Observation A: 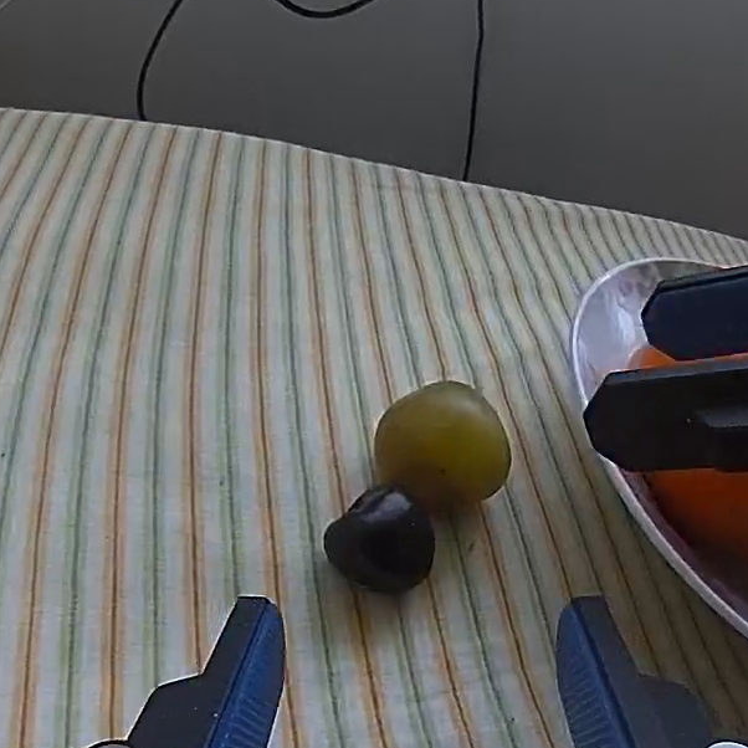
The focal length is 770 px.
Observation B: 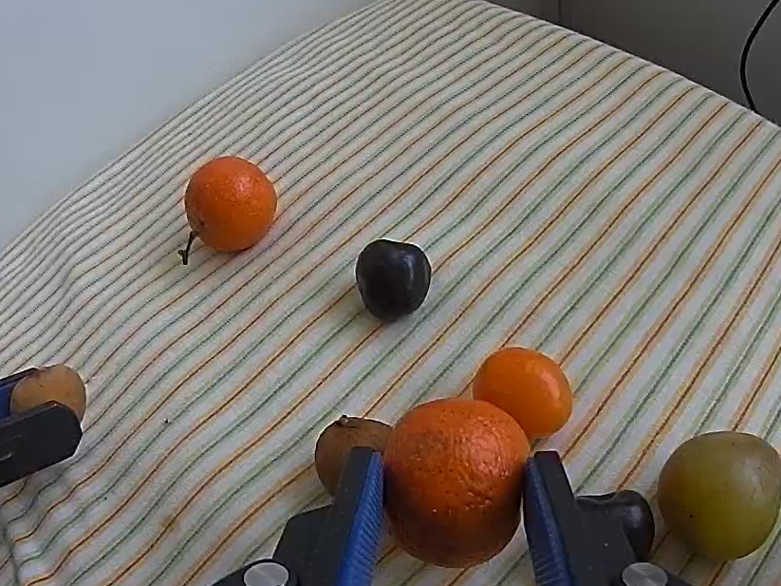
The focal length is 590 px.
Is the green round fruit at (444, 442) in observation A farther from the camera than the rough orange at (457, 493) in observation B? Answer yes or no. yes
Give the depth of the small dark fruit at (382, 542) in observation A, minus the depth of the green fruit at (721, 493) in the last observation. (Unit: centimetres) 4.2 cm
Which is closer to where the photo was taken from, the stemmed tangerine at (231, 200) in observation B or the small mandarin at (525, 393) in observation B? the small mandarin
